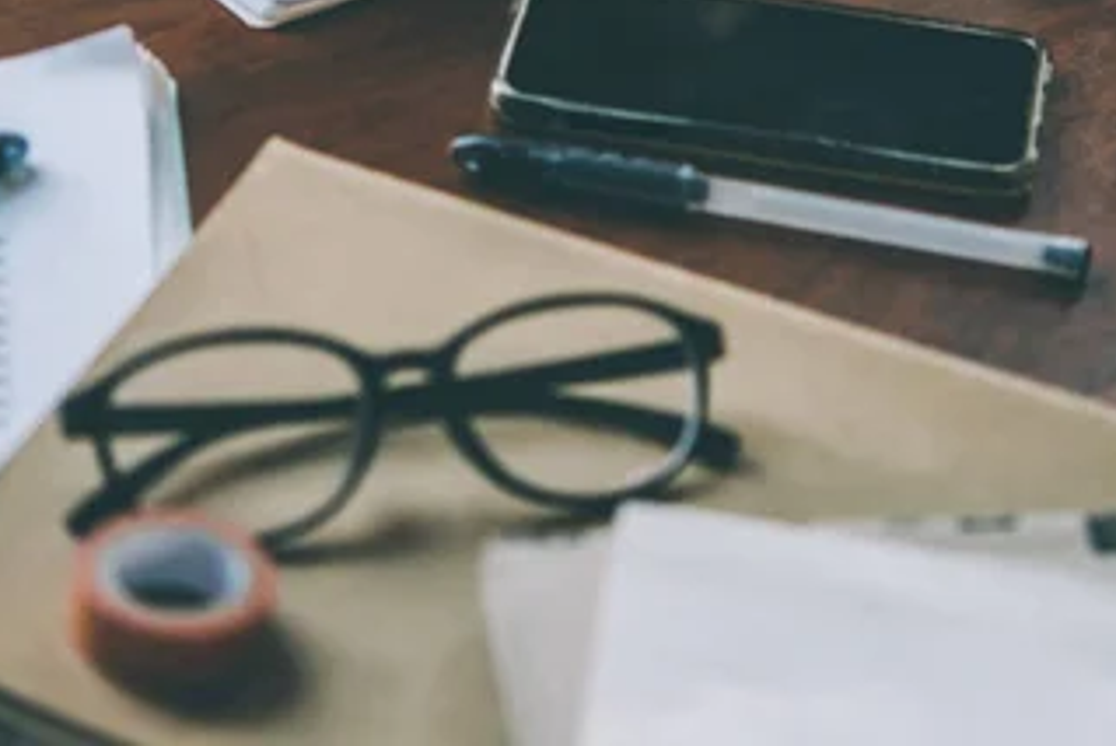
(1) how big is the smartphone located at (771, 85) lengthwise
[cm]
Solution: 12.9
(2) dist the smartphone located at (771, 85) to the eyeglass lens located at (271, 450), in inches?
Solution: 6.8
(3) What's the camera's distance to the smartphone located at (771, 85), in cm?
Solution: 83.6
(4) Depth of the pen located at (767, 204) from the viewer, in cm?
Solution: 81.4
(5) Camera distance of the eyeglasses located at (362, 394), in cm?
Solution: 73.1
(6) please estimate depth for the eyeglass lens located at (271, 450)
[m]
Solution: 0.725
